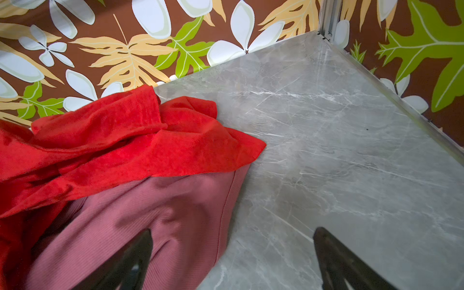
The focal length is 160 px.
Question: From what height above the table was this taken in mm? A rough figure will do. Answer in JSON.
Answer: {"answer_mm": 226}

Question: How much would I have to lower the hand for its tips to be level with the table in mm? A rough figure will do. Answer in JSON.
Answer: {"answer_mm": 124}

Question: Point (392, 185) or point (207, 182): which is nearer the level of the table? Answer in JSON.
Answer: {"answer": "point (392, 185)"}

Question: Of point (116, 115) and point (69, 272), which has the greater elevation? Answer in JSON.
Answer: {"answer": "point (116, 115)"}

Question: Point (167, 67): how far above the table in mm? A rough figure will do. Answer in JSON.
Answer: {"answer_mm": 20}

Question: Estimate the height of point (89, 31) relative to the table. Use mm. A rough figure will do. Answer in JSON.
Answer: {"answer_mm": 155}

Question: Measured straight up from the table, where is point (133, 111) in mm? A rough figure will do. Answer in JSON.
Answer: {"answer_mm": 135}

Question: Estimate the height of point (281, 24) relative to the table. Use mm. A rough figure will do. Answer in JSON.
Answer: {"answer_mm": 23}

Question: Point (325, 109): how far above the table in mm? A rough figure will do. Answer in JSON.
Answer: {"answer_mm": 0}

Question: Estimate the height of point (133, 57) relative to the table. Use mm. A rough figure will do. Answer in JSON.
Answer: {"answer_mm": 75}

